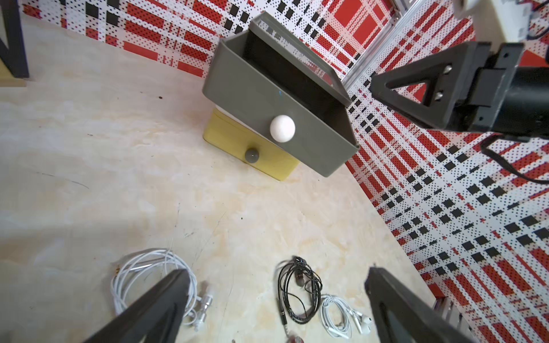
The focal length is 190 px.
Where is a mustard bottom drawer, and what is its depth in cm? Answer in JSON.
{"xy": [227, 135], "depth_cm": 37.3}
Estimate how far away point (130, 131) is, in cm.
30.7
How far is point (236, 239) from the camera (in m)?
0.298
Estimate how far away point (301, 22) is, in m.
0.566
